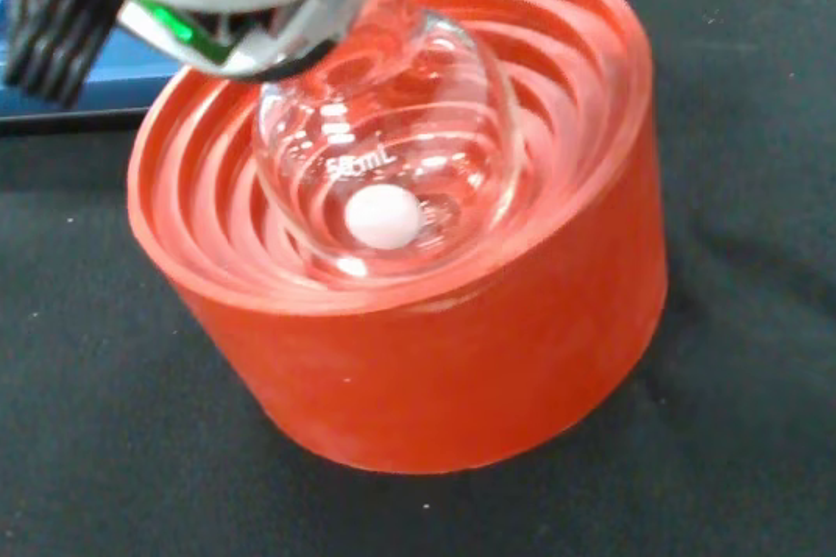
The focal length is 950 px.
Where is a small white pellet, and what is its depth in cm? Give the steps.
Location: (384, 219)
Endpoints: (345, 216), (421, 216)
Span in pixels = 421 - 345 = 76 px
Physical span ~ 1.3 cm
Distance = focal length * physical span / span in pixels = 950 * 1.3 / 76 = 16.2 cm
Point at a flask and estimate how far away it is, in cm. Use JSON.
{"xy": [396, 147], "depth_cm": 16.0}
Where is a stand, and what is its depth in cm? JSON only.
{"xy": [459, 350], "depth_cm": 15.1}
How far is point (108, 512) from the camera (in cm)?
19.1
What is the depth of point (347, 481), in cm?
18.2
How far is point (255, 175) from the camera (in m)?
0.187
